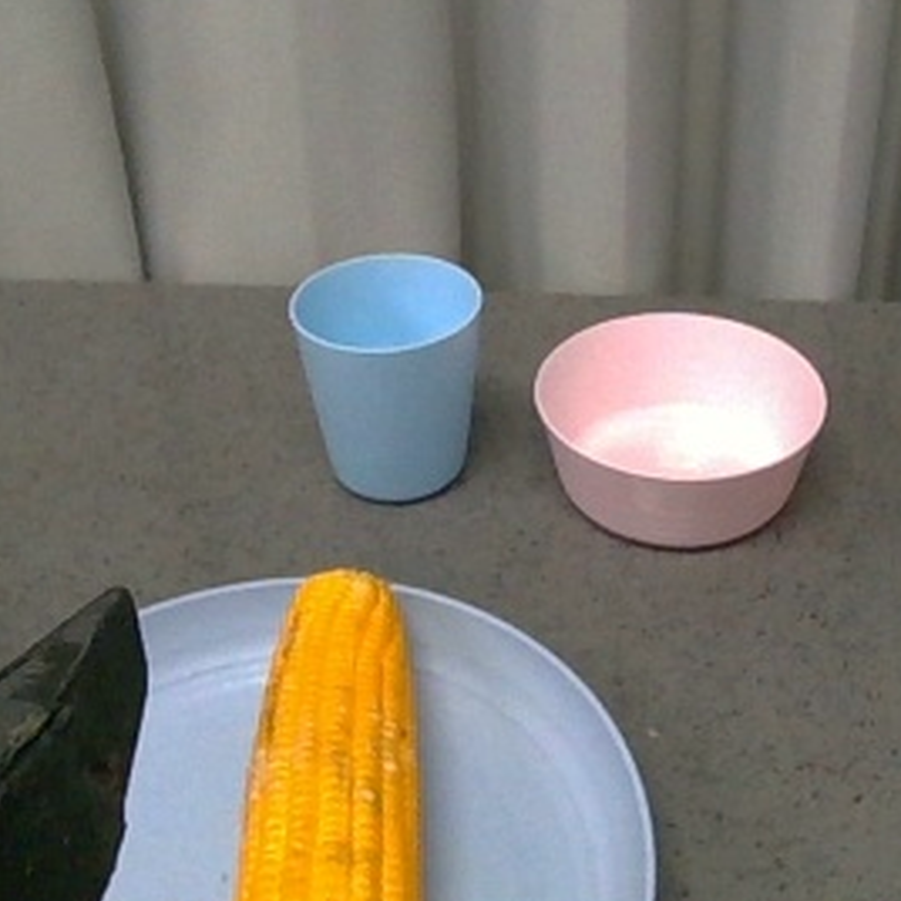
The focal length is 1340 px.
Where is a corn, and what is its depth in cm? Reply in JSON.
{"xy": [327, 892], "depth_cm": 34.1}
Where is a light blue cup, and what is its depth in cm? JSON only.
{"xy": [395, 442], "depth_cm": 54.1}
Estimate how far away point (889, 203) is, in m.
0.717
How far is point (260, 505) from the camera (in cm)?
56.1
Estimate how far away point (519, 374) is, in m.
0.650
